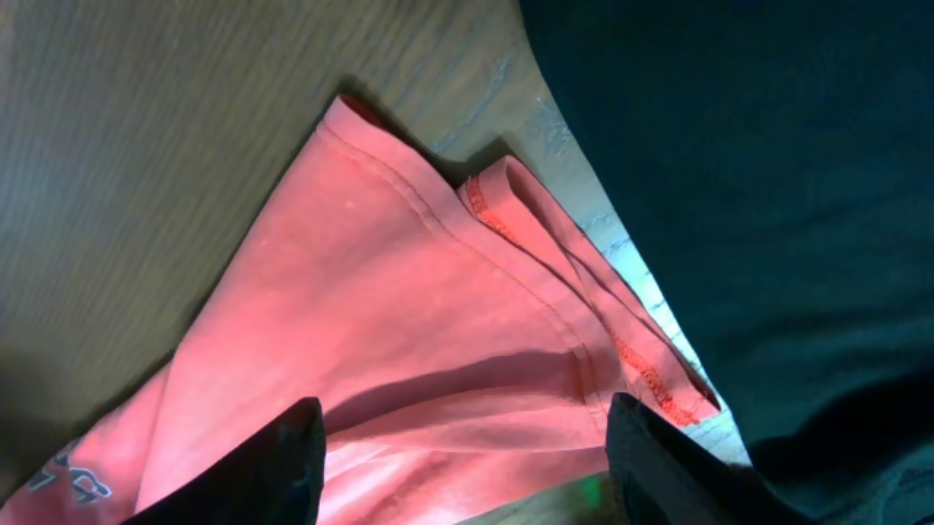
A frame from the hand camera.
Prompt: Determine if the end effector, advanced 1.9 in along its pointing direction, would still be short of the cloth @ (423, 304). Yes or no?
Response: Yes.

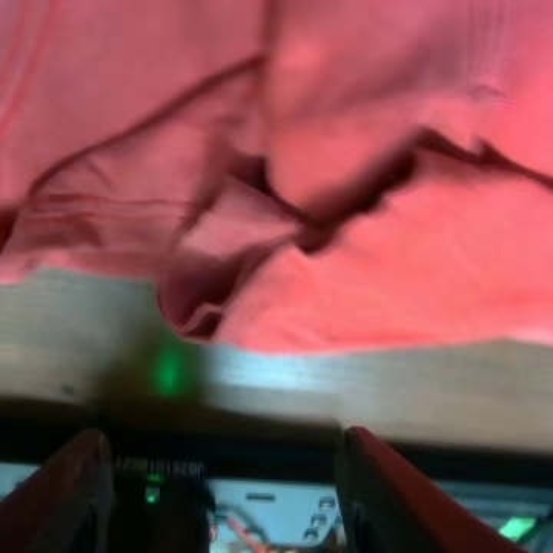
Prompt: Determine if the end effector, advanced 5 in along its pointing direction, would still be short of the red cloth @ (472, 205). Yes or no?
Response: No.

